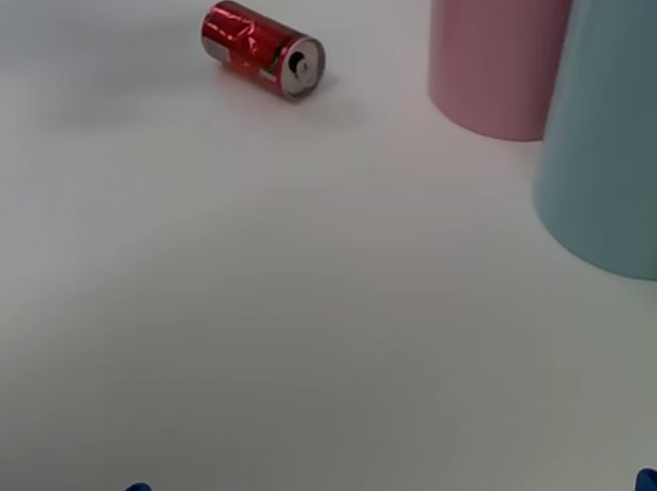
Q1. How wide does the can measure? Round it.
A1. 5 centimeters

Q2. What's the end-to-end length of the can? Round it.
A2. 11 centimeters

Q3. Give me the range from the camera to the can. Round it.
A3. 52 centimeters

